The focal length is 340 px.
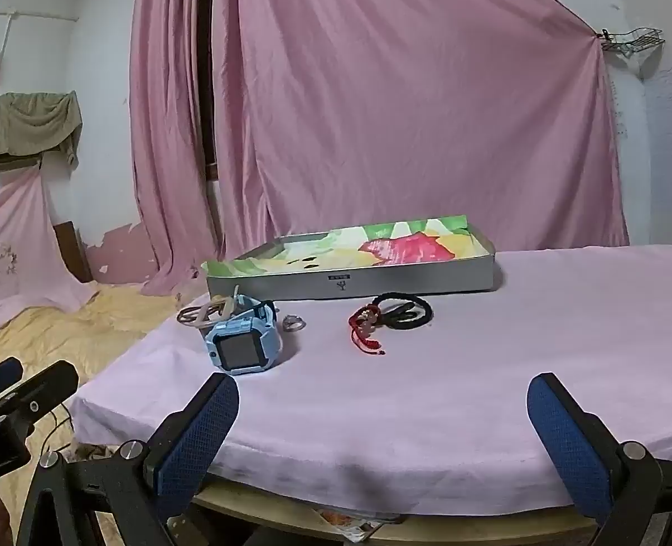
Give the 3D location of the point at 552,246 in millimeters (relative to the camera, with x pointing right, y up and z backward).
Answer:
(761, 97, -1041)

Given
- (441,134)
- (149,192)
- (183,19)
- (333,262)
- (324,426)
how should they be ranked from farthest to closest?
(149,192) → (183,19) → (441,134) → (333,262) → (324,426)

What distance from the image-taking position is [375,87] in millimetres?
1103

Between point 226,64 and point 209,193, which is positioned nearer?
point 226,64

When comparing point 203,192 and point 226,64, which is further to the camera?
point 203,192

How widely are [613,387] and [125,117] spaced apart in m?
2.289

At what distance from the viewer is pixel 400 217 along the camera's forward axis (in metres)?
1.171

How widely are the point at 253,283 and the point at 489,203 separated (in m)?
0.968

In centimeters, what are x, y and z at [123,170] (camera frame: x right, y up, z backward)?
(-130.3, 61.1, -172.2)

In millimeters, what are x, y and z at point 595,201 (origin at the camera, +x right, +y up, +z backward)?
(931, 269, -965)

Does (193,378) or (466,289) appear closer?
(193,378)

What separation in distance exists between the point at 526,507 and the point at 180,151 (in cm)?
169.3

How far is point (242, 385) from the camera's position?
0.769 feet

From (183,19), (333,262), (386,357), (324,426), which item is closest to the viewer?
(324,426)

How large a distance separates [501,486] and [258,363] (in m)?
0.185

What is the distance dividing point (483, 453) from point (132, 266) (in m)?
2.285

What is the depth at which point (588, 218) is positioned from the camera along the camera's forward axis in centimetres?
98.7

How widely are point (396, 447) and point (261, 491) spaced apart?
10.5 centimetres

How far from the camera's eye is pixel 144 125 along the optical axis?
1.546 metres

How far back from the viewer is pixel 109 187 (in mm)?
1817

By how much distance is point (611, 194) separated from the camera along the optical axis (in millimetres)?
946

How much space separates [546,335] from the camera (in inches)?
8.92

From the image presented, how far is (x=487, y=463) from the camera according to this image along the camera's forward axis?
0.133 meters
